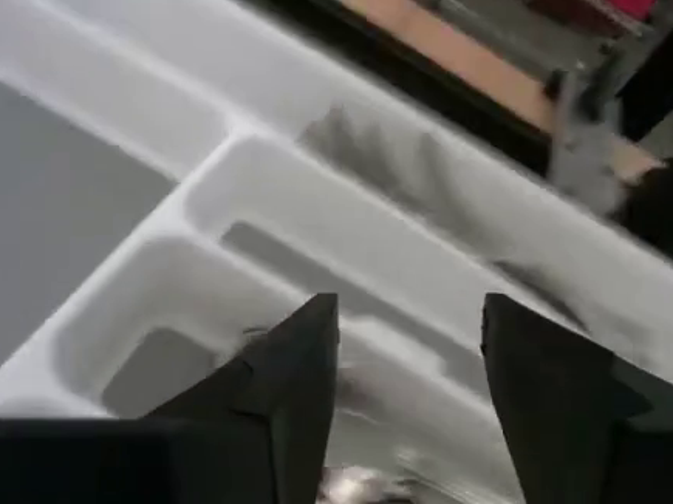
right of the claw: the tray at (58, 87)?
No.
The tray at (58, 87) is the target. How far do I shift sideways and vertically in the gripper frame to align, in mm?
left 139 and up 41
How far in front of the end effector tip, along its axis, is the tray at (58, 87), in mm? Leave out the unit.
115
